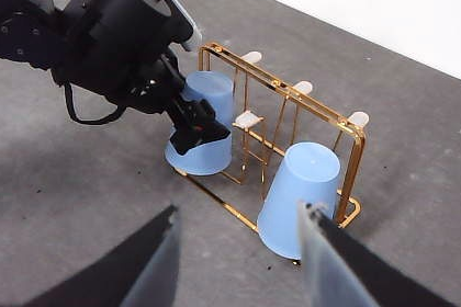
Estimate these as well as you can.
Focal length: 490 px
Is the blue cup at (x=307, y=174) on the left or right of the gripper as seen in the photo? right
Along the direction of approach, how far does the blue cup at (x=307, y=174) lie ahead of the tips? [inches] 12.0 in
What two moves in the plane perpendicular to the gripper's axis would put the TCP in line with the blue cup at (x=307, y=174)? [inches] 2.2 in to the right / 5.7 in down
